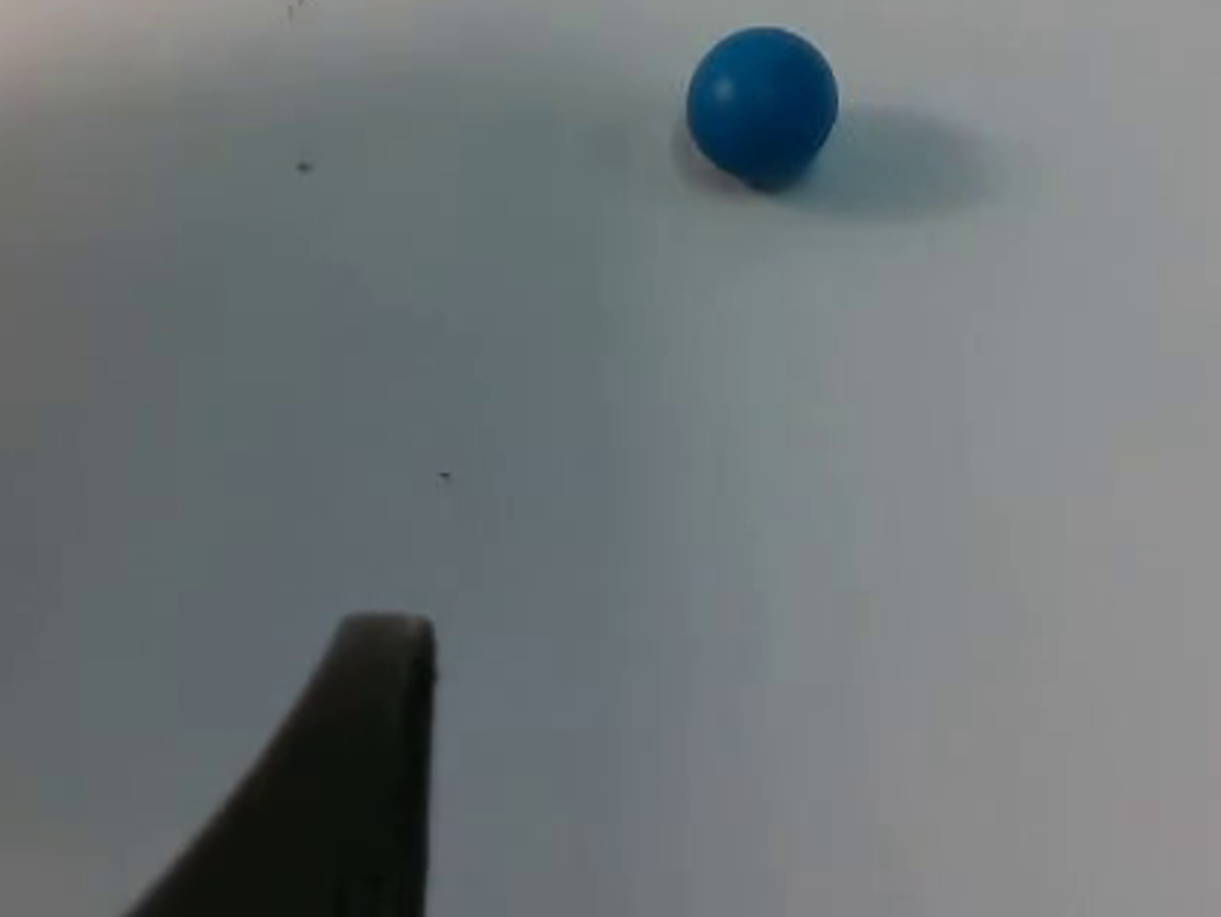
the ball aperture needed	44 mm
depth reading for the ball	495 mm
